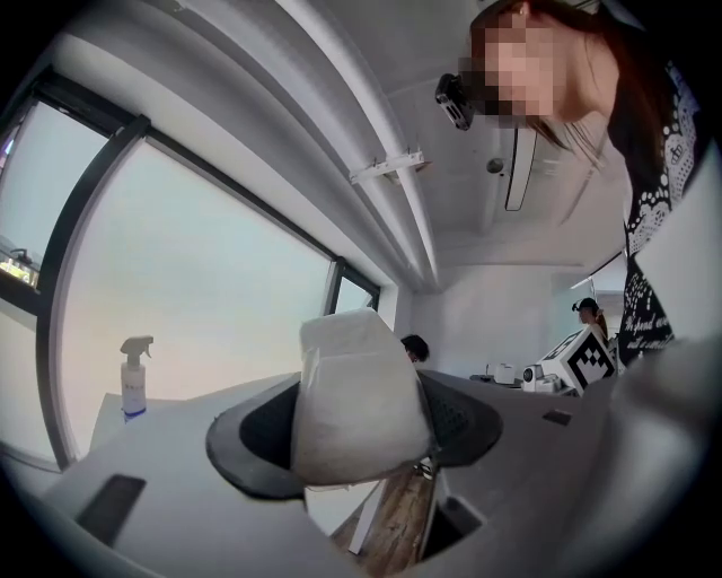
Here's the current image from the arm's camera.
Which is closer to where the photo was taken from, the spot near (359,395) or point (417,332)?
the spot near (359,395)
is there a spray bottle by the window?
yes, there's a spray bottle near the window on the left.
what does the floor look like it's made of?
brown wood planks
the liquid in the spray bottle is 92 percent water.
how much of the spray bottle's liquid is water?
92 percent
How distant is the spot near (359,395) from point (288,212), in millimeters?
1157 millimeters
Say the depth of point (275,260). Give it in millimeters.
1070 millimeters
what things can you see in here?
spray bottle, windows, ceiling pipes, people, a cube with a black and white marker, a wrapped white object
Between point (275,260) and point (438,193), what's the distance, in millimeters?
2488 millimeters
